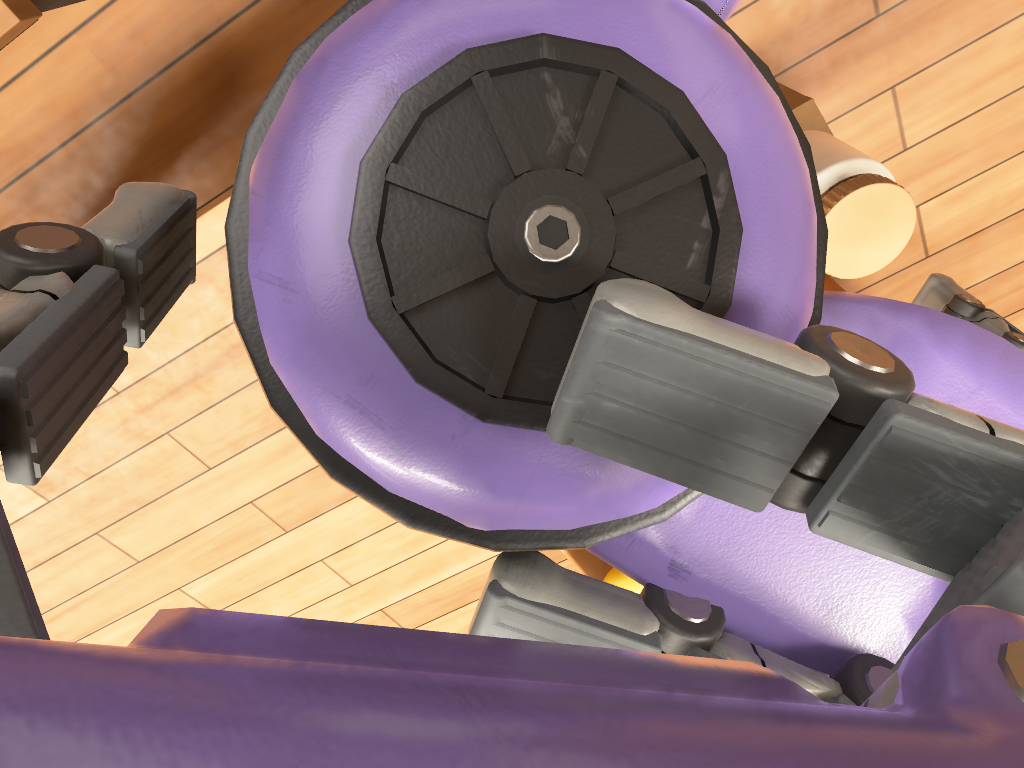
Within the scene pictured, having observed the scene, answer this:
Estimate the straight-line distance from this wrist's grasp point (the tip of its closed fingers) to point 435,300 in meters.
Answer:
0.052

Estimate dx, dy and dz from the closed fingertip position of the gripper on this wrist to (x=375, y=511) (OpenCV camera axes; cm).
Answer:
(-19.6, 21.2, 88.5)

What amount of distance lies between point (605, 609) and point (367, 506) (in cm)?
95.4

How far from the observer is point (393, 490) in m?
0.101

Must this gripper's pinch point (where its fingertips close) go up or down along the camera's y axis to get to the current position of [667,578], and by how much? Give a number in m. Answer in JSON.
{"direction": "down", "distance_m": 0.050}

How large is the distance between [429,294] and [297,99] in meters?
0.035

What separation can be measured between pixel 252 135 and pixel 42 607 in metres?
1.271

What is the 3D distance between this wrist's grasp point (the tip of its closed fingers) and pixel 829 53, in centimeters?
74.6

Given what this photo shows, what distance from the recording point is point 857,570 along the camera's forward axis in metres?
0.119

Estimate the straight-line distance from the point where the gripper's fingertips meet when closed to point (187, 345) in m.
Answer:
0.792

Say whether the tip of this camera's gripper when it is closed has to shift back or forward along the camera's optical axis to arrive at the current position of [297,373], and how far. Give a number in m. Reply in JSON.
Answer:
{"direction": "back", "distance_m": 0.047}

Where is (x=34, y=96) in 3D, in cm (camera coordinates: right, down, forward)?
(-100.3, -60.4, 141.2)

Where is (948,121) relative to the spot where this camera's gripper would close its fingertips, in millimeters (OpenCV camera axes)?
(512, -284, 624)

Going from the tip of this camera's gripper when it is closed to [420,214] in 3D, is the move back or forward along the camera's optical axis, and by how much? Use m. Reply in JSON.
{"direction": "back", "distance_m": 0.053}

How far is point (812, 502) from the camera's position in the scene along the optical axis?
8.8cm

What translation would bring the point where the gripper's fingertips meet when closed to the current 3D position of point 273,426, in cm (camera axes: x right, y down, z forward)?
(-31.3, 7.4, 77.3)

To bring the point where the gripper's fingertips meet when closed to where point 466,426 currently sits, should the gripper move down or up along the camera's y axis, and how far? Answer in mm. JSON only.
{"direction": "down", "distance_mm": 22}

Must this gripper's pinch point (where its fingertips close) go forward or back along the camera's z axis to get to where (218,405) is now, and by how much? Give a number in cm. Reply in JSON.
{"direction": "forward", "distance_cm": 74.5}

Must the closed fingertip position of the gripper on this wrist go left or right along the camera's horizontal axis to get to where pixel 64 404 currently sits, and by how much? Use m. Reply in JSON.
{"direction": "left", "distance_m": 0.050}

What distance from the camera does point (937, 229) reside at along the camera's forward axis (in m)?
0.848
